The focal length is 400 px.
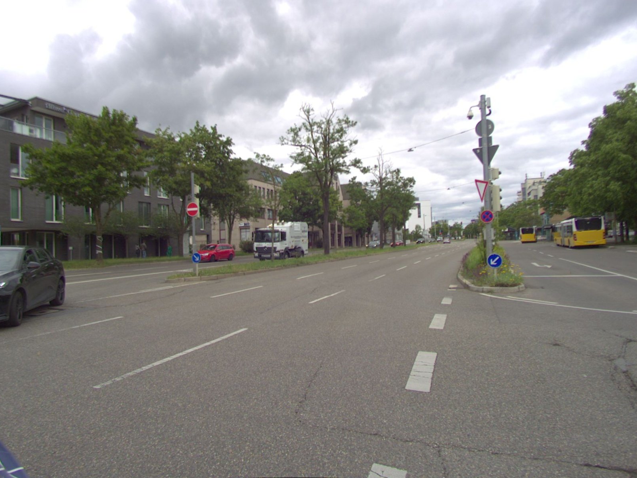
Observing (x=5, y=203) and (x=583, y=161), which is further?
(x=583, y=161)

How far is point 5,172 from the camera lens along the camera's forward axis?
30450mm

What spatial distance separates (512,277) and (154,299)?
12.0m

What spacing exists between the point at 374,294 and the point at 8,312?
848 centimetres

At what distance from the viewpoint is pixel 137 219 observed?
1413 inches

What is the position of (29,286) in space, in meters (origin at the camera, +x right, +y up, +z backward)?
(-6.07, -0.97, -8.05)

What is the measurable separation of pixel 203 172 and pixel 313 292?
2427cm

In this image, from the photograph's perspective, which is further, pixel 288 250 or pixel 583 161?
pixel 583 161

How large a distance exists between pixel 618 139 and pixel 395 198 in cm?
2215

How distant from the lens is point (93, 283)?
49.0 ft

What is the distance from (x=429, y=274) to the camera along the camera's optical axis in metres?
19.0

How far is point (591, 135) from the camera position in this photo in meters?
43.3

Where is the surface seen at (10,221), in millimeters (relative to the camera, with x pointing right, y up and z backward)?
(-24667, 1376, -30605)

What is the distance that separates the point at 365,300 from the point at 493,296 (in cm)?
363

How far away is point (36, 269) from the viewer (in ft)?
27.5

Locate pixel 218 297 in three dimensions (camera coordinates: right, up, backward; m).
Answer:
(-2.69, -1.53, -10.56)

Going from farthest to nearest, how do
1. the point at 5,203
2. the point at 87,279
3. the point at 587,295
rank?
the point at 5,203 → the point at 87,279 → the point at 587,295

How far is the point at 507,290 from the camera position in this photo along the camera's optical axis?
38.2 ft

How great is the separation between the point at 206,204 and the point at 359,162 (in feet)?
68.0

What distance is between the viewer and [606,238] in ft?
129

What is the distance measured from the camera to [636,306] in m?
8.68

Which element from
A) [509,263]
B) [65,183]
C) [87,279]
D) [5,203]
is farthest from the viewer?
[5,203]
